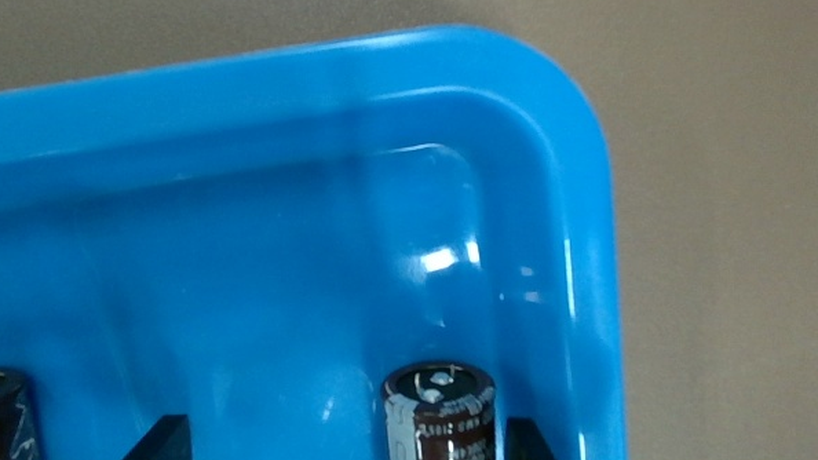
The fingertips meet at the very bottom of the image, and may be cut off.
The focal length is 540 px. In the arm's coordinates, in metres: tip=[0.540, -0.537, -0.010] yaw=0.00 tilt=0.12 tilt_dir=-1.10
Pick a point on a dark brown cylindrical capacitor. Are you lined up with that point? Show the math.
Dark brown cylindrical capacitor: at (437, 402)
Going straight down, the gripper lands at: (348, 445)
Offset right in the image ≈ 0.022 m
Offset up in the image ≈ 0.029 m
Image right, in the arm's axes = (cos(yaw), sin(yaw)) = (cos(0.00), sin(0.00)) = (1.000, 0.000)
Image up, in the arm's axes = (-sin(yaw), cos(yaw)) = (0.000, 1.000)
Move = offset right · image right + offset up · image up = 0.022 · (1.000, 0.000) + 0.029 · (0.000, 1.000) = (0.022, 0.029) m
Target = tip + move = (0.540, -0.537) + (0.022, 0.029) = (0.562, -0.508) m
Distance to move = √(0.022² + 0.029²) = 0.036 m
Lined up (within 0.02 m)? 0.036 ≥ 0.02, so no
